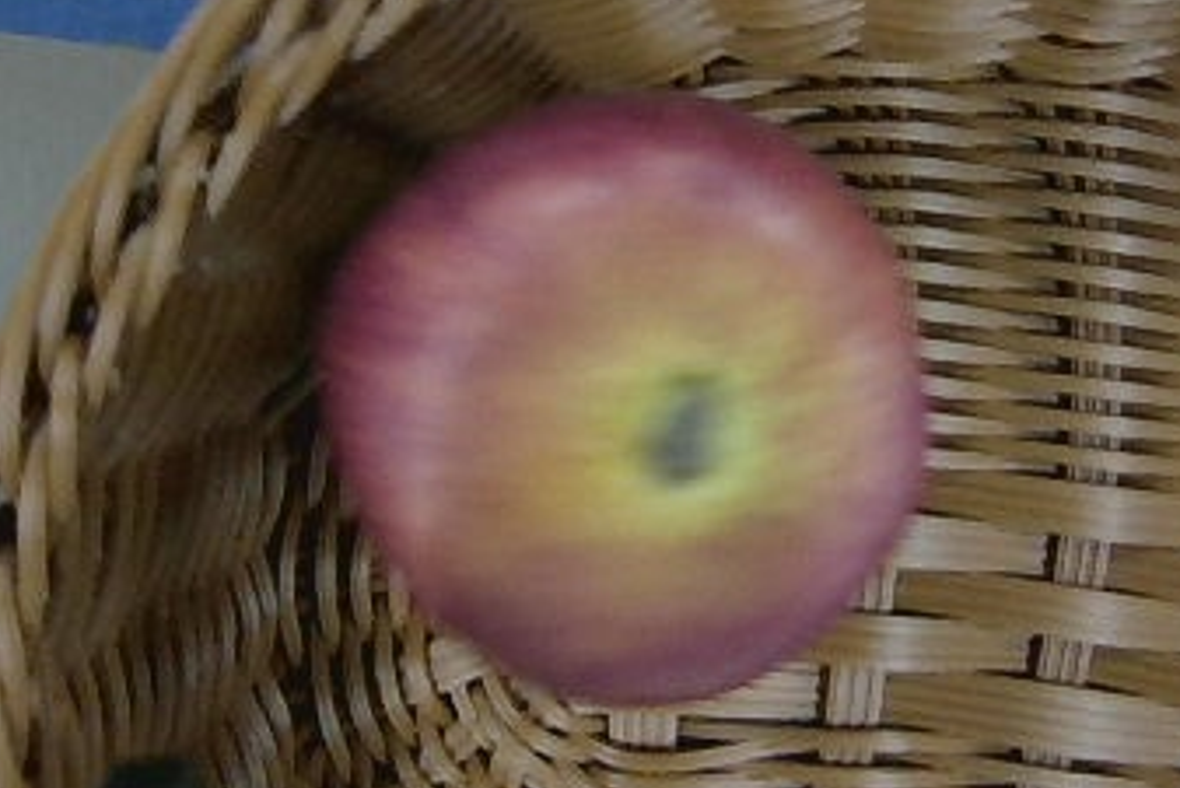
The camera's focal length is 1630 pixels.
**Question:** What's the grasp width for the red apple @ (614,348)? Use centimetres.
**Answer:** 7.3 cm

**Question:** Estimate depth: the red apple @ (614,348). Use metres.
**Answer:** 0.190 m

